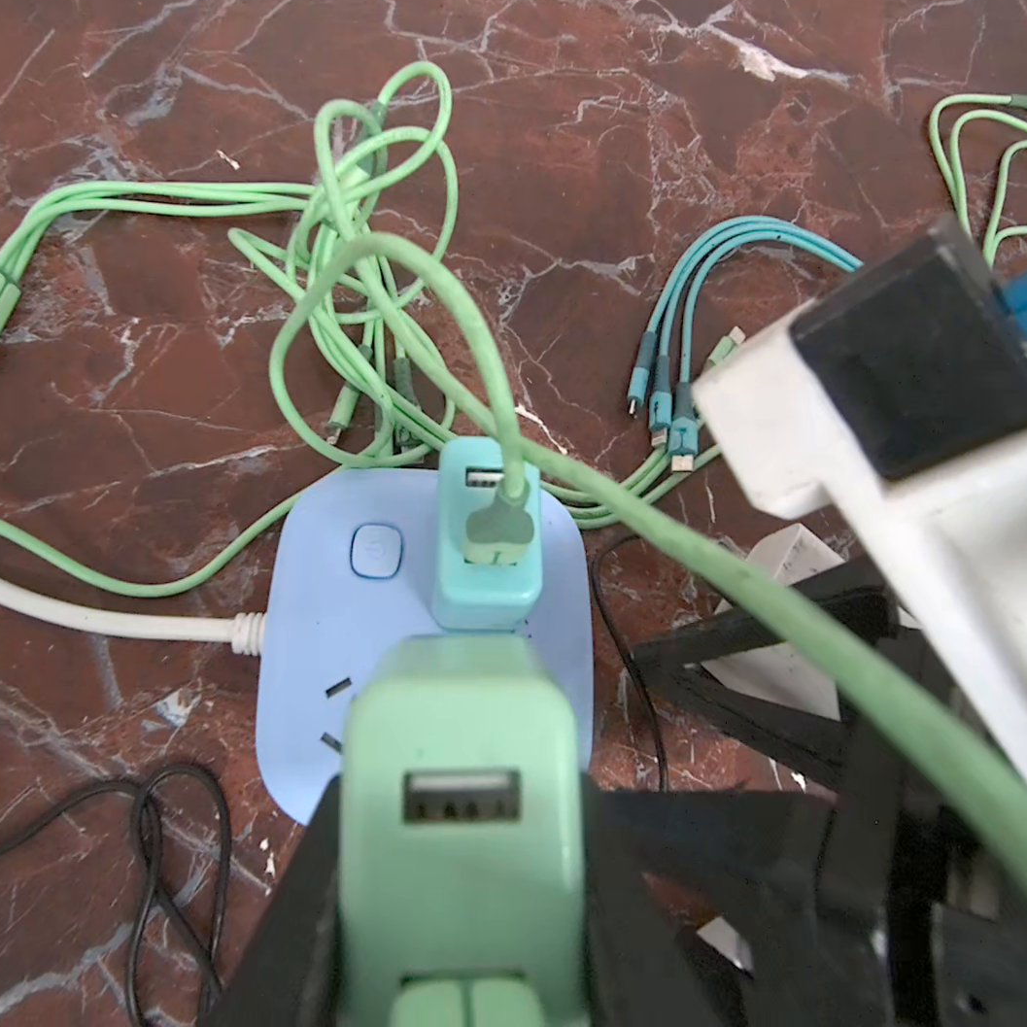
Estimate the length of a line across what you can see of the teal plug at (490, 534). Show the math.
Physical size ≈ 2.5 cm
Opposite edges: (436, 532), (540, 537)
Apparent size = √((540 − 436)² + (537 − 532)²) = 104 px
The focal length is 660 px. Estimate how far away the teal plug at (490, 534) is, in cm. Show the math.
Depth = focal length × physical size ÷ apparent size = 660 × 2.5 ÷ 104 = 15.9 cm
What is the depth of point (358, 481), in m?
0.201
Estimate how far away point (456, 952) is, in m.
0.066
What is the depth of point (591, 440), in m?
0.259
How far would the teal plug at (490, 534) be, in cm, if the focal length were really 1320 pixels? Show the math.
Depth = focal length × physical size ÷ apparent size = 1320 × 2.5 ÷ 104 = 31.7 cm
